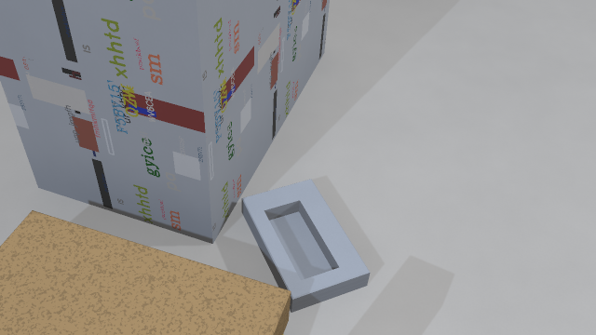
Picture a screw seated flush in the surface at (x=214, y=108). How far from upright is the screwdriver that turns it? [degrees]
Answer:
90°
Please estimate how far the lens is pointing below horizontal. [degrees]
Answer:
44°
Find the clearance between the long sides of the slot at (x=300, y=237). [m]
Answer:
0.02 metres
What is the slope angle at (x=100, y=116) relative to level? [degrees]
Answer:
90°
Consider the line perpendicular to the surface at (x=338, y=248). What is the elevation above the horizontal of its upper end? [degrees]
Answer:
90°
